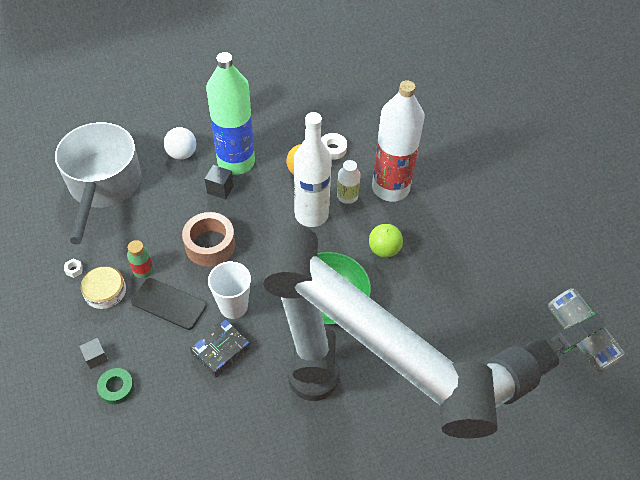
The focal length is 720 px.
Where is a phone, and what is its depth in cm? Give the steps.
Position in the image: (169, 303)
Edge pixels: (139, 290), (199, 317)
Size in the image = sqrt((199 - 139)**2 + (317 - 290)**2) = 66 px
True size ~ 14.1 cm
Depth = focal length * true size / size in the image = 720 * 14.1 / 66 = 153.8 cm
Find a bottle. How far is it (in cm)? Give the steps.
Position in the image: (312, 176)
Edge pixels: (294, 169), (330, 169)
Size in the image = 330 - 294 = 36 px
True size ~ 7.2 cm
Depth = focal length * true size / size in the image = 720 * 7.2 / 36 = 144.0 cm
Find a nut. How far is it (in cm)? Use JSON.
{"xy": [71, 265], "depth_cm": 150.0}
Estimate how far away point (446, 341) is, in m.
1.426
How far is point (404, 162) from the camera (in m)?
1.512
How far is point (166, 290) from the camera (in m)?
1.469
